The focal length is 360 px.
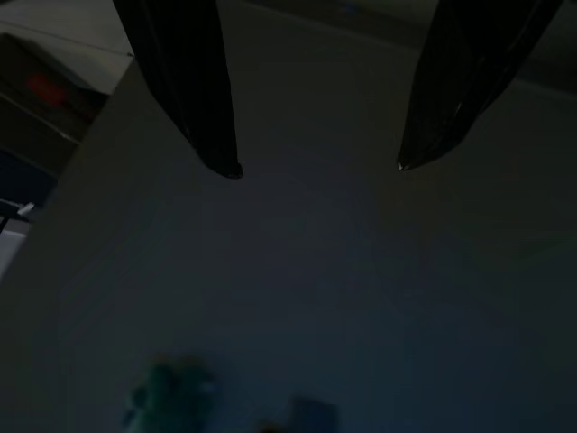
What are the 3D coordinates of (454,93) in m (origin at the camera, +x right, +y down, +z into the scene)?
(0.037, -0.027, 0.079)

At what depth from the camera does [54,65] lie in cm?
112.9

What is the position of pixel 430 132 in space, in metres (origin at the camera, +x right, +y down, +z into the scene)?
(0.036, -0.021, 0.091)

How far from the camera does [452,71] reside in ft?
0.26

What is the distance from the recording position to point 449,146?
0.09 meters

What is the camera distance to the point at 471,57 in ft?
0.24

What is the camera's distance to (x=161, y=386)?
1.304 ft

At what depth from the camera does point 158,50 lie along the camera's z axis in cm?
6.8

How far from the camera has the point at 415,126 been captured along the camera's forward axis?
3.93 inches

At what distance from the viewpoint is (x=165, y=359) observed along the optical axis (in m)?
0.43

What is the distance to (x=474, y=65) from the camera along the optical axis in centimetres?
7.2
